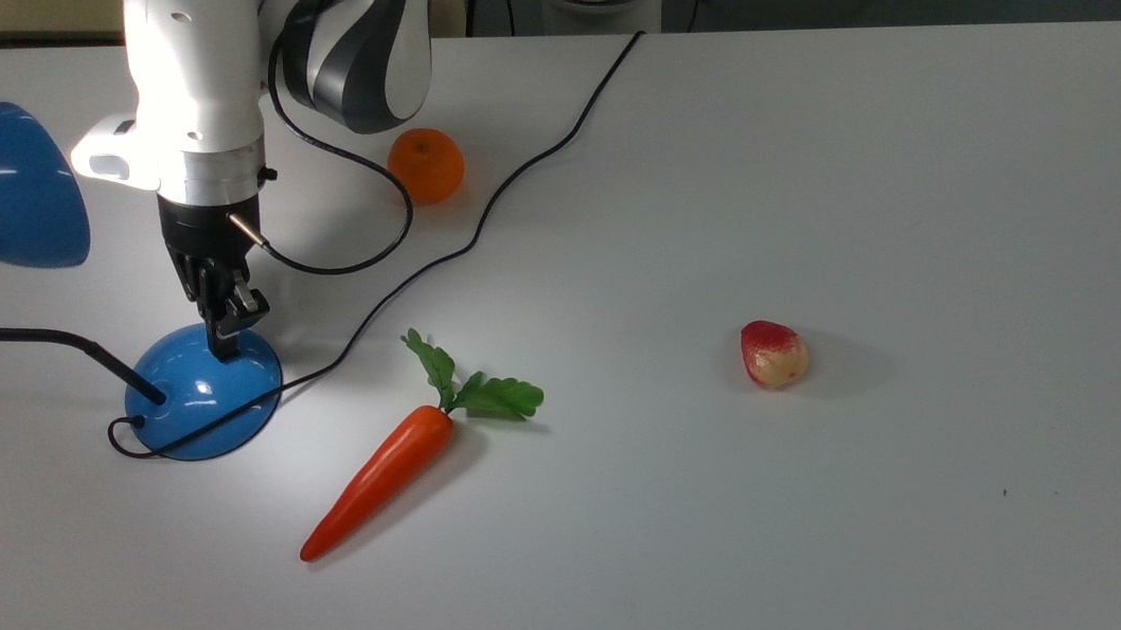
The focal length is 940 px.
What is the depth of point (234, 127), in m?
0.697
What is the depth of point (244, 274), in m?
0.790
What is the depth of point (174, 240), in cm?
75.2
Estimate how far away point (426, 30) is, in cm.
74.0
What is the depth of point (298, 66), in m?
0.708
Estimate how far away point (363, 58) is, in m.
0.695
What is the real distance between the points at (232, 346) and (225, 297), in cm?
7.5
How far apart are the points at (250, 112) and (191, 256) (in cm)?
13.3
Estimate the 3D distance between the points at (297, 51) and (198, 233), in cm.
16.5
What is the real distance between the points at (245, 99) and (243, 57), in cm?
3.2
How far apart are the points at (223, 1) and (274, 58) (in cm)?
7.8
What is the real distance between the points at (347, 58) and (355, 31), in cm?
2.1
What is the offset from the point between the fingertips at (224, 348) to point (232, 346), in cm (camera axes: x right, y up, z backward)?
1.3, 0.2, 1.1
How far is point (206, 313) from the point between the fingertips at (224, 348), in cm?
4.7
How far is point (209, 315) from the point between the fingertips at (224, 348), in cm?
5.1
